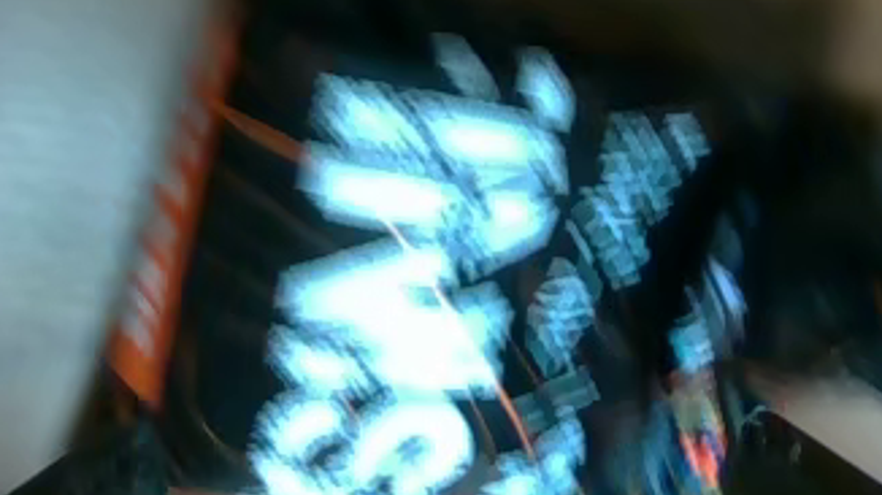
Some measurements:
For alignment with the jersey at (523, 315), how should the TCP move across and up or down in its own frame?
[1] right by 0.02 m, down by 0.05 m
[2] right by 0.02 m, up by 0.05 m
1
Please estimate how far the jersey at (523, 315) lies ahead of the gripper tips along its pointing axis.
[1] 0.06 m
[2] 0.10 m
2
